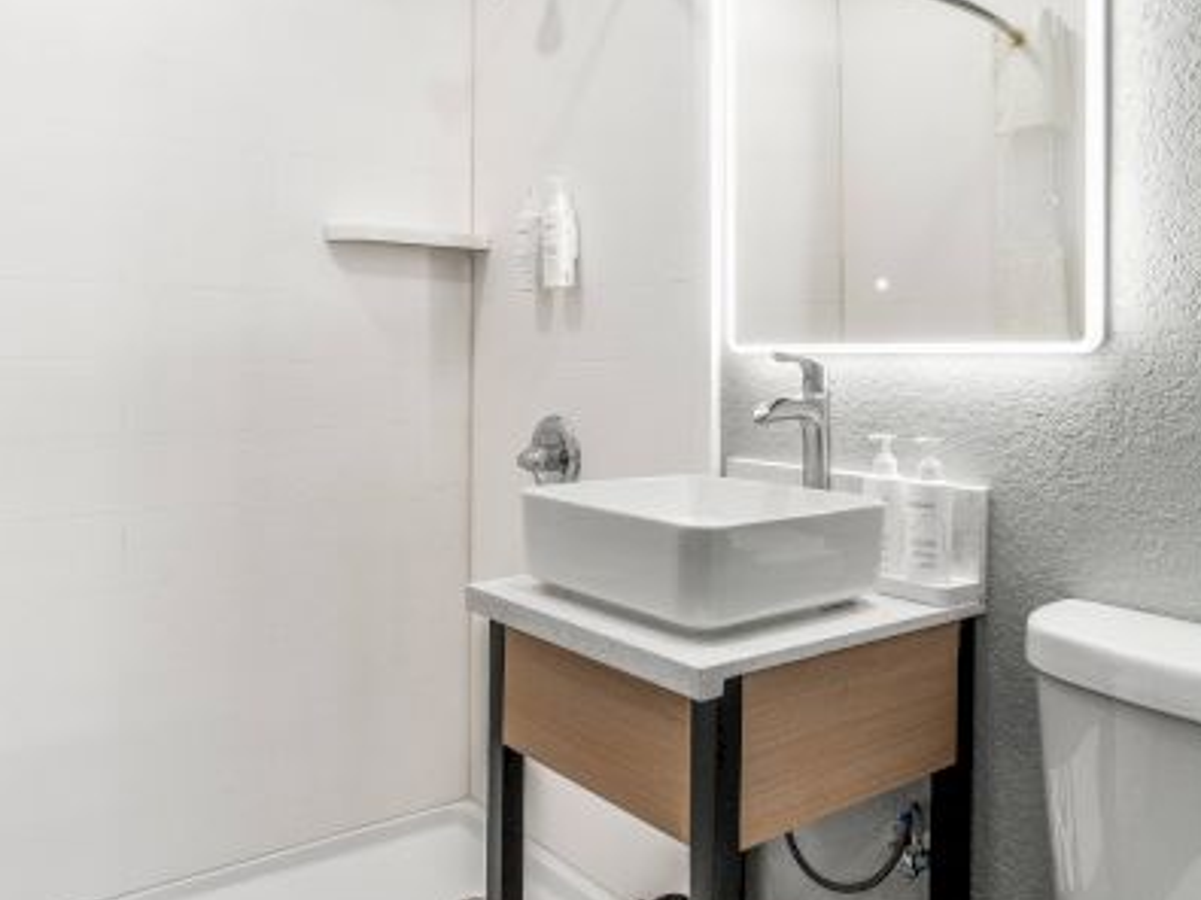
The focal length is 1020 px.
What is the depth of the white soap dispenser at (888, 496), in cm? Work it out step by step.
Endpoints: (879, 432), (886, 575)
Physical span ≈ 19.3 cm
Span in pixels = sqrt((886 - 879)^2 + (575 - 432)^2) = 143 px
Depth = focal length * physical span / span in pixels = 1020 * 19.3 / 143 = 137.7 cm
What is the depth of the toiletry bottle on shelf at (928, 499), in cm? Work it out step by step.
Endpoints: (925, 436), (925, 579)
Physical span ≈ 18.5 cm
Span in pixels = 579 - 436 = 143 px
Depth = focal length * physical span / span in pixels = 1020 * 18.5 / 143 = 132.0 cm
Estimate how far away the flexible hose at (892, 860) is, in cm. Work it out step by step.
Endpoints: (789, 855), (922, 822)
Physical span ≈ 19.1 cm
Span in pixels = sqrt((922 - 789)^2 + (855 - 822)^2) = 137 px
Depth = focal length * physical span / span in pixels = 1020 * 19.1 / 137 = 142.2 cm
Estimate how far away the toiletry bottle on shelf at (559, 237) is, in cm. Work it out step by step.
Endpoints: (559, 181), (559, 293)
Physical span ≈ 21.5 cm
Span in pixels = 293 - 181 = 112 px
Depth = focal length * physical span / span in pixels = 1020 * 21.5 / 112 = 195.8 cm
